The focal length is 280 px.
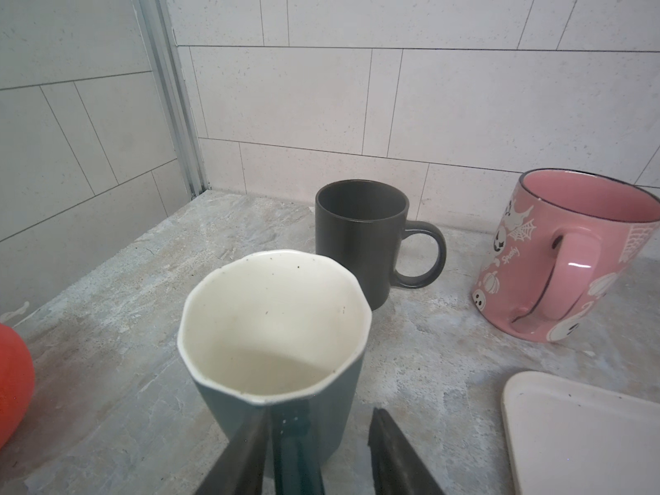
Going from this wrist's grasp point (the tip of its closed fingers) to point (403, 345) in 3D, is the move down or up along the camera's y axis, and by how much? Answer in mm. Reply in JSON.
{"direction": "down", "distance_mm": 24}

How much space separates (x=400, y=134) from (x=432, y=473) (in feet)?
1.201

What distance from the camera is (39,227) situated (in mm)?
292

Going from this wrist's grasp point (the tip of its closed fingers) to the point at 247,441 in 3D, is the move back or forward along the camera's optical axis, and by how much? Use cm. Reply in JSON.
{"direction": "back", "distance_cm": 2.1}

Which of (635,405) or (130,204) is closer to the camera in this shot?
(635,405)

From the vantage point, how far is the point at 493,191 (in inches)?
15.80

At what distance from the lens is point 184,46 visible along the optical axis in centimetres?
41.7

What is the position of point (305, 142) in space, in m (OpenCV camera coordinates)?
(-0.040, -0.155, 0.445)

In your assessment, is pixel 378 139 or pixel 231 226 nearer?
pixel 231 226

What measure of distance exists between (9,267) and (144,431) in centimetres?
25.1

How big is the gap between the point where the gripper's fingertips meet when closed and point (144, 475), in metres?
0.143

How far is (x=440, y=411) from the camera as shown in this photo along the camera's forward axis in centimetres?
19.2

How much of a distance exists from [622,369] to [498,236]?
5.19 inches

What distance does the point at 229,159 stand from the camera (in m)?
0.492

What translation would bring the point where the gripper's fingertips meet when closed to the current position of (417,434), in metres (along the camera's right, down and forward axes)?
(0.061, 0.061, 0.087)

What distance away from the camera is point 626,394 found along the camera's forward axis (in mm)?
206

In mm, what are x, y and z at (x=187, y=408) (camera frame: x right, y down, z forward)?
(-101, 106, 187)

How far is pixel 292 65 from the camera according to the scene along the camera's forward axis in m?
0.397

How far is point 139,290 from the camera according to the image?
27.6 centimetres

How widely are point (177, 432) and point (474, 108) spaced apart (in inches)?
17.20

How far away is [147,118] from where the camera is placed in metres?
0.388

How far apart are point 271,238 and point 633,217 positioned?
13.03 inches

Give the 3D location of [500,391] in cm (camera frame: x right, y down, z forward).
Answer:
(12.6, 10.0, 20.6)

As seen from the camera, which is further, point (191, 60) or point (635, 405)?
point (191, 60)

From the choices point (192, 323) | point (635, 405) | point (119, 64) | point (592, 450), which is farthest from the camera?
point (119, 64)

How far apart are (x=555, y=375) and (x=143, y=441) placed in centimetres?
29.4

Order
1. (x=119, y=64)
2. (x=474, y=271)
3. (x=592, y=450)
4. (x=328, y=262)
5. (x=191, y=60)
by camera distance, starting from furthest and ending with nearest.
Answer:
1. (x=191, y=60)
2. (x=119, y=64)
3. (x=474, y=271)
4. (x=592, y=450)
5. (x=328, y=262)
